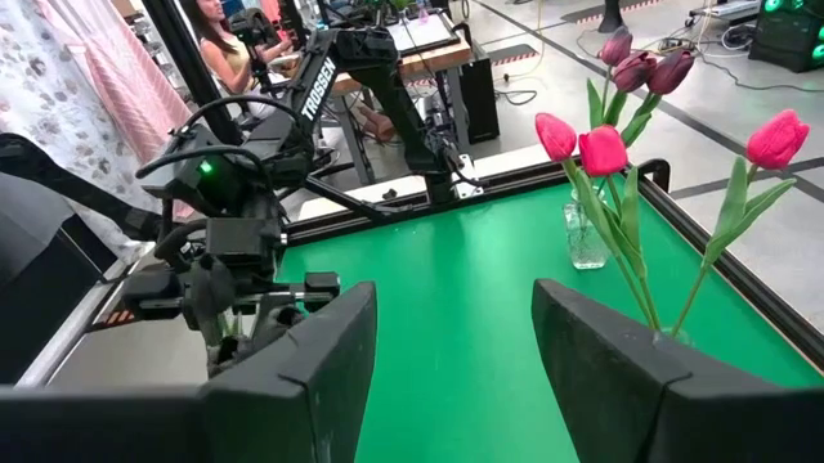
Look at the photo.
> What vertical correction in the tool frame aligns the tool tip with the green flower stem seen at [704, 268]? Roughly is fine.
Move the gripper 12 cm down.
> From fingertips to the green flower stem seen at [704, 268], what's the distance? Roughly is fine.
Around 40 cm, I'd say.
